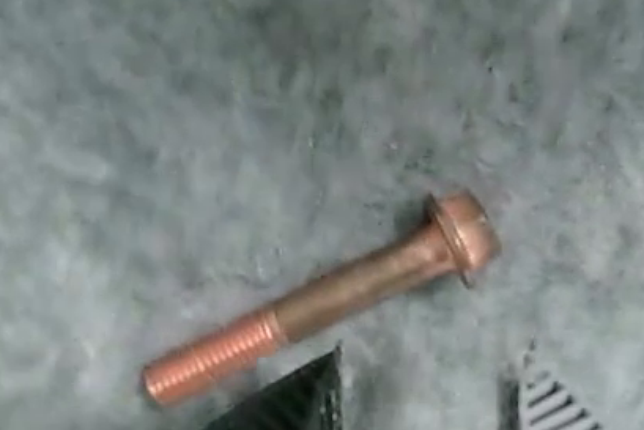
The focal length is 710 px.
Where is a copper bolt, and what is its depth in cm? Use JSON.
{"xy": [326, 298], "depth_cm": 15.1}
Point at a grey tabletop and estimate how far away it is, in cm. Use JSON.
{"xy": [117, 43], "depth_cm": 12.4}
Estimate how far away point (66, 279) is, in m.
0.14
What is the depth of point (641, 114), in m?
0.15
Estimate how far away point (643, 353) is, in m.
0.18
